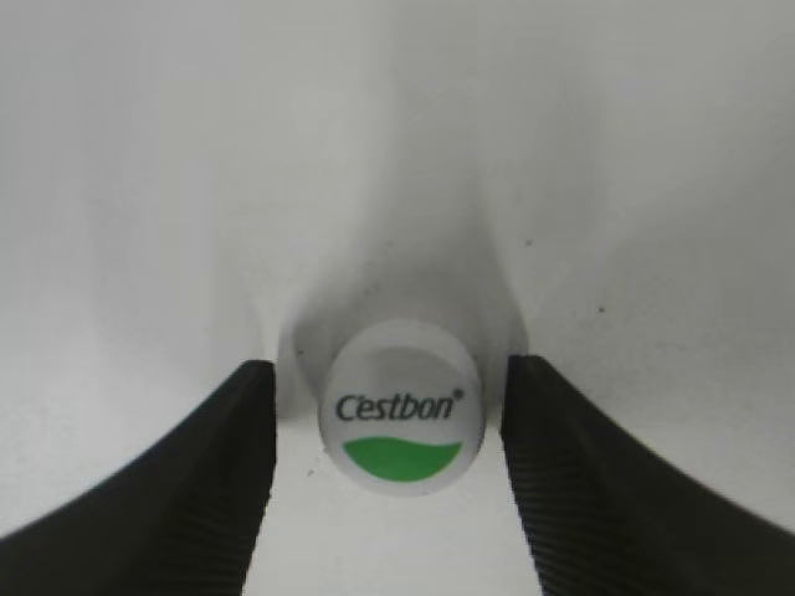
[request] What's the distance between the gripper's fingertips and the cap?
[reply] I'd put it at 21 mm.
